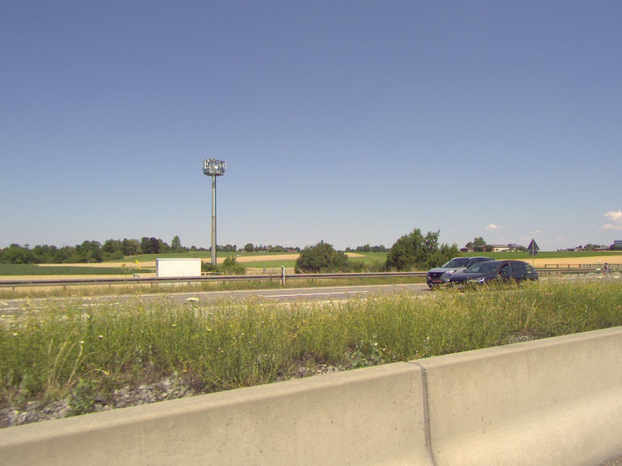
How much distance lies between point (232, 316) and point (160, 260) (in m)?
21.3

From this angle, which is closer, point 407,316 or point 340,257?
point 407,316

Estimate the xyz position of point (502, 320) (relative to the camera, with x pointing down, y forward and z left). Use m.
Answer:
(0.95, 4.83, -2.14)

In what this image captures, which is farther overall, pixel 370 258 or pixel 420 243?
pixel 370 258

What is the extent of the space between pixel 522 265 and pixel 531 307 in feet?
6.07

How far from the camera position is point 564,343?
3325 mm

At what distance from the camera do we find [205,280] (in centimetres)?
2274

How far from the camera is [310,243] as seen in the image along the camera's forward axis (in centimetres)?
7770

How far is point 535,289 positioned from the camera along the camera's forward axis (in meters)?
6.65

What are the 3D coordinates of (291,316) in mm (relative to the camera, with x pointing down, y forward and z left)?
(772, 4021, 185)

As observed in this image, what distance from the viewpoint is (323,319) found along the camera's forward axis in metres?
3.70

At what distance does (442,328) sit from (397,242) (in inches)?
2321

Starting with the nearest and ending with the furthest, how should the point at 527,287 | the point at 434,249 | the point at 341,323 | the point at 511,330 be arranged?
the point at 341,323 → the point at 511,330 → the point at 527,287 → the point at 434,249

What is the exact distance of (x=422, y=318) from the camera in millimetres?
3840

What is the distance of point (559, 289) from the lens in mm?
6263

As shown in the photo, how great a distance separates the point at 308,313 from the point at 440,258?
5556 cm

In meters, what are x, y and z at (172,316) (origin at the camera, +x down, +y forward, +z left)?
(0.75, 3.89, 1.30)

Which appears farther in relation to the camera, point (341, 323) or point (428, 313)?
point (341, 323)

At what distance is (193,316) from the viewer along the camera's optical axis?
11.4 feet

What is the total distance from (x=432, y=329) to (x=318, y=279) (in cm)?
2344

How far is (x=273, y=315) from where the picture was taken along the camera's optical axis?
3751 mm

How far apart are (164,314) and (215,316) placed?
0.49 m

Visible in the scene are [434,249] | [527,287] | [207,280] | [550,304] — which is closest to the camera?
[550,304]
